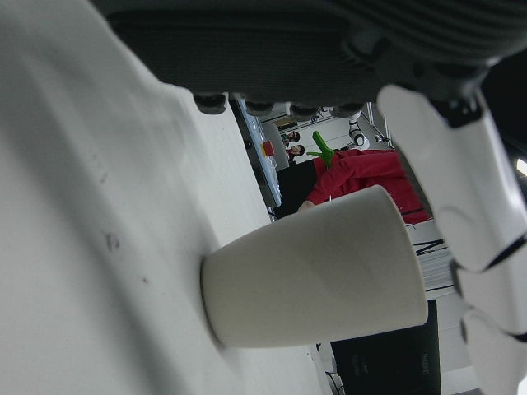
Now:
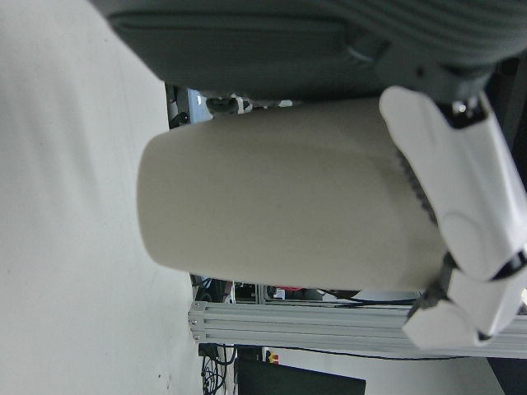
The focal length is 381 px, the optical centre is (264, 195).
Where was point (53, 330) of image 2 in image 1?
[283, 353]
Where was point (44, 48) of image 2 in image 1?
[220, 167]
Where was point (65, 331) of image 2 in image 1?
[284, 350]
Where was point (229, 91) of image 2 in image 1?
on the gripper
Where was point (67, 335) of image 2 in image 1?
[285, 353]
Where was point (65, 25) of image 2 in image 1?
[216, 140]
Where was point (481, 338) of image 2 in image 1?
on the gripper
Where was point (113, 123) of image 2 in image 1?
[243, 188]
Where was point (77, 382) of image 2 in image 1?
[296, 380]
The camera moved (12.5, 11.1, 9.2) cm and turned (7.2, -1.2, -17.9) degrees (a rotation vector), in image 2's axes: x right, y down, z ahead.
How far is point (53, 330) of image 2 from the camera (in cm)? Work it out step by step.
In image 1: (283, 353)
Lens distortion: small
Without the rotation = (283, 353) rotated by (-7.2, 1.2, 17.9) degrees = (232, 411)
Shift in x = 232 − 53 = 179 px
Pixels from centre = 232 − 264 = -32 px
Depth = (focal length × move right − pixels from centre × move ahead) / shift = (381 × 12.5 − (-32) × 9.2) / 179 = (4762.5 − (-294.4)) / 179 = 5056.9 / 179 = 28.3 cm
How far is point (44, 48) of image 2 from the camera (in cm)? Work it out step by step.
In image 1: (220, 167)
Lens distortion: small
Without the rotation = (220, 167) rotated by (-7.2, 1.2, 17.9) degrees = (231, 203)
Shift in x = 231 − 44 = 187 px
Pixels from centre = 231 − 264 = -33 px
Depth = (focal length × move right − pixels from centre × move ahead) / shift = (381 × 12.5 − (-33) × 9.2) / 187 = (4762.5 − (-303.6)) / 187 = 5066.1 / 187 = 27.1 cm
